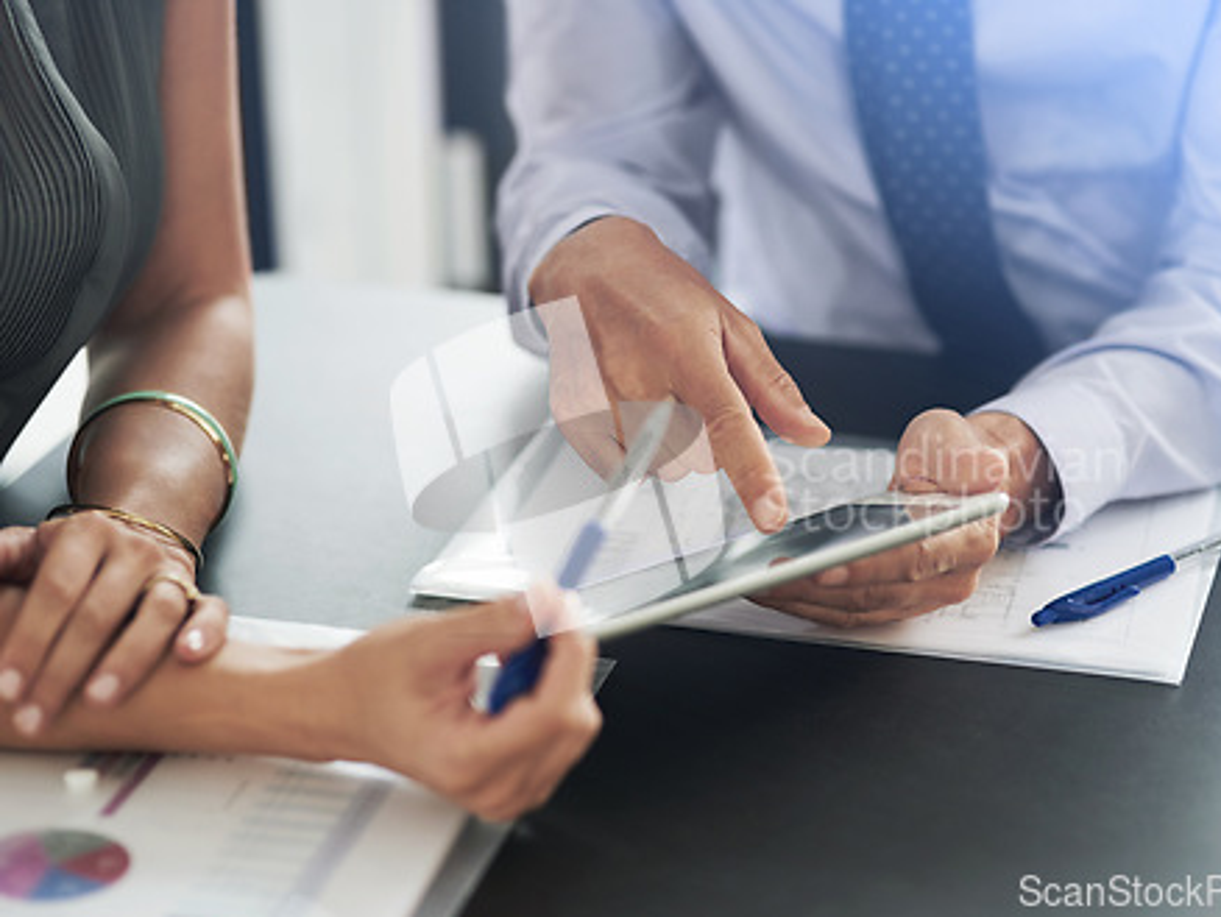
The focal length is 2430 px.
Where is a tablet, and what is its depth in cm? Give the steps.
Location: (776, 556)
Opposite edges: (586, 617), (1004, 494)
Apparent size = √((1004 - 586)² + (617 - 494)²) = 436 px
Physical size ≈ 18.1 cm
Depth = focal length × physical size / apparent size = 2430 × 18.1 / 436 = 100.9 cm
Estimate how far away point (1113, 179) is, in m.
1.445
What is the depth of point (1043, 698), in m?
1.032
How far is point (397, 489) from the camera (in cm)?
123.0
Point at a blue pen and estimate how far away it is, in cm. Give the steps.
Location: (584, 553)
Opposite edges: (494, 712), (670, 402)
Apparent size = √((670 - 494)² + (712 - 402)²) = 356 px
Physical size ≈ 14.9 cm
Depth = focal length × physical size / apparent size = 2430 × 14.9 / 356 = 101.7 cm
